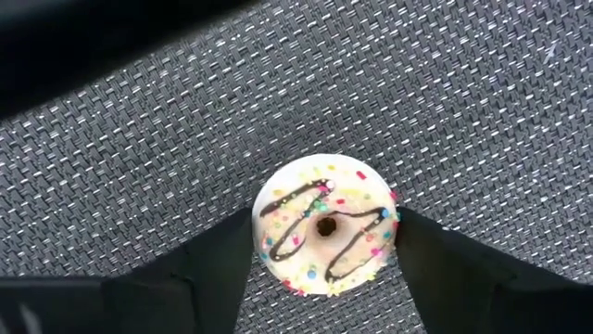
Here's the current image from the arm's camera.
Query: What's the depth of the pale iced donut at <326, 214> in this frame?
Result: Around 9.6 cm.
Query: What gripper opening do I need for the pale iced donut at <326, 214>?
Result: Around 4.6 cm.
